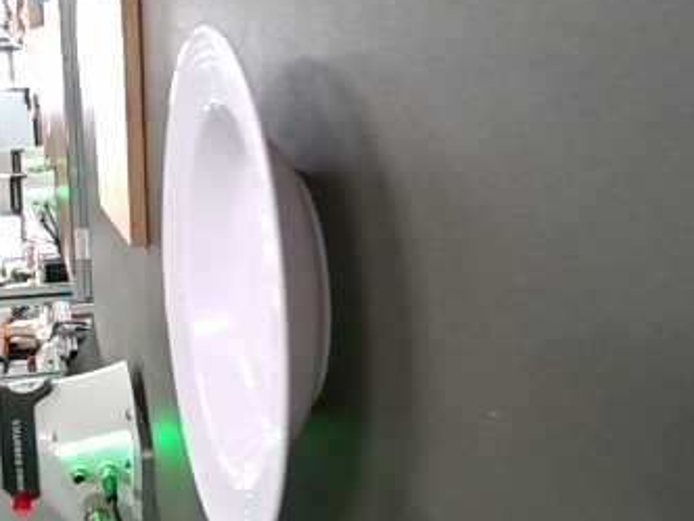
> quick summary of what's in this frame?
A glossy pale dish with a wide rim sits on a dark grey surface, with a wooden board, a robot base and a cluttered workspace behind it, and the view is turned sideways.
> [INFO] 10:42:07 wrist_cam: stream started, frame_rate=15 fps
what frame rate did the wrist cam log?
The wrist cam logged a frame rate of 15 fps.
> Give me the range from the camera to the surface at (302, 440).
34.3 cm.
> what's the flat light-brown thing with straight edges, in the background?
a wooden board
